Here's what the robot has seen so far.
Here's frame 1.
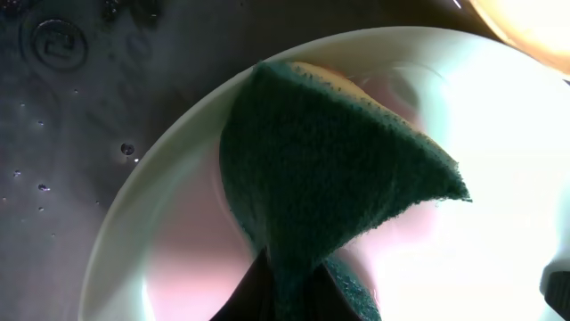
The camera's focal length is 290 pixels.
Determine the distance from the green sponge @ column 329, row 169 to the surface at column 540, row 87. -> 87 mm
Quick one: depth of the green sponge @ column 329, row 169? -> 75 mm
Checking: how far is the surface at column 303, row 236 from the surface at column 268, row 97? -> 41 mm
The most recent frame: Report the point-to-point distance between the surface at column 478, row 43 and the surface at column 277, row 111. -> 70 mm
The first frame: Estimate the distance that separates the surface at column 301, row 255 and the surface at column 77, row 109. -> 78 mm
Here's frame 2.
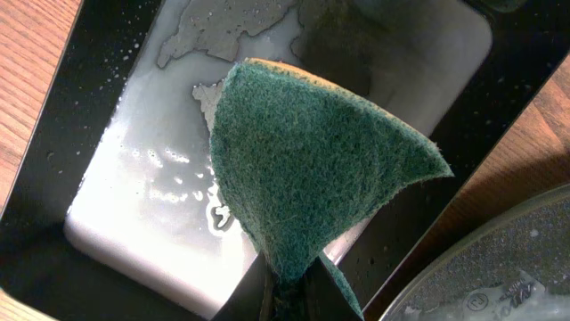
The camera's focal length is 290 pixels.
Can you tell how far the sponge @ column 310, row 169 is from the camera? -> 77 mm
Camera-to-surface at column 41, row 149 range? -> 143 mm
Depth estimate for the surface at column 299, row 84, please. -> 78 mm
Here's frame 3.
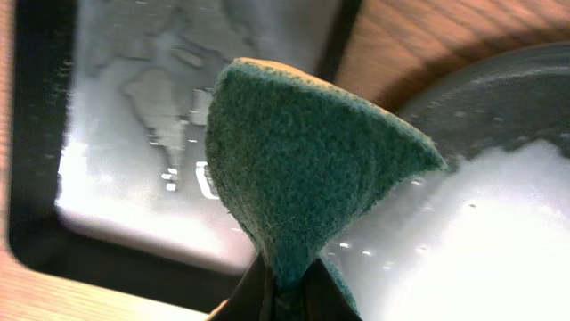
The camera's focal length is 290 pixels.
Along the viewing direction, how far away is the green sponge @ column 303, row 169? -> 76 mm
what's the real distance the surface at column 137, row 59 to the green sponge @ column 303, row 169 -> 188 mm
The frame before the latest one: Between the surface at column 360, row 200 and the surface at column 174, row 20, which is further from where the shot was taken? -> the surface at column 174, row 20
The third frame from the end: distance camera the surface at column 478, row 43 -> 94 mm
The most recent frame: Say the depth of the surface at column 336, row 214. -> 78 mm
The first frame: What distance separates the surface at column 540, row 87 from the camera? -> 101 mm
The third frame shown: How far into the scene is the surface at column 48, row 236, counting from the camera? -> 230 mm
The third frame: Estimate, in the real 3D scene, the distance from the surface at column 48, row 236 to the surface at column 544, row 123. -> 403 mm
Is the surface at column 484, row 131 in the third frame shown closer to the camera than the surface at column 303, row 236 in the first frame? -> no
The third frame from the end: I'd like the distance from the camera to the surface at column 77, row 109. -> 86 mm
